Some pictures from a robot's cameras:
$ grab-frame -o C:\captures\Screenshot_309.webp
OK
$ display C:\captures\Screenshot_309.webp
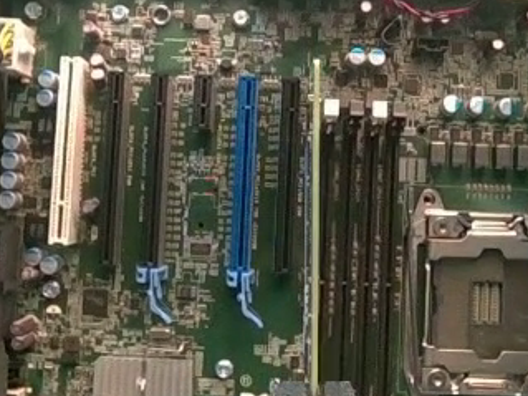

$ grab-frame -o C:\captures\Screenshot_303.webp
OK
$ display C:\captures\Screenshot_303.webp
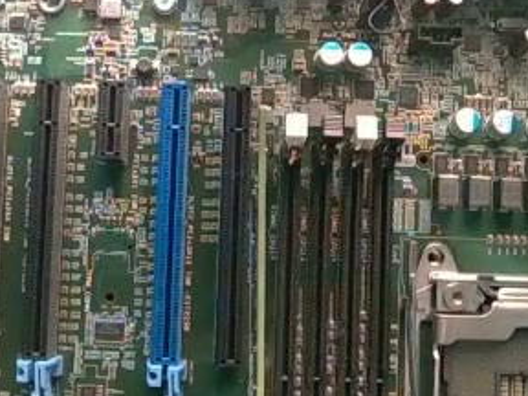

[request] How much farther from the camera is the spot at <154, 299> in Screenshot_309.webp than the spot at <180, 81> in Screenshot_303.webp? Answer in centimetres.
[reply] 6.3 centimetres
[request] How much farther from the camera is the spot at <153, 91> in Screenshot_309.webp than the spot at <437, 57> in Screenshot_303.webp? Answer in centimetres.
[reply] 5.3 centimetres
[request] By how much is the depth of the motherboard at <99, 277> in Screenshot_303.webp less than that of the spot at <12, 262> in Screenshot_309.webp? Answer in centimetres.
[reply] 6.5 centimetres
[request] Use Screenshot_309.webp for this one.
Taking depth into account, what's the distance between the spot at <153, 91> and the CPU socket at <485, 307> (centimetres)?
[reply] 18.5 centimetres
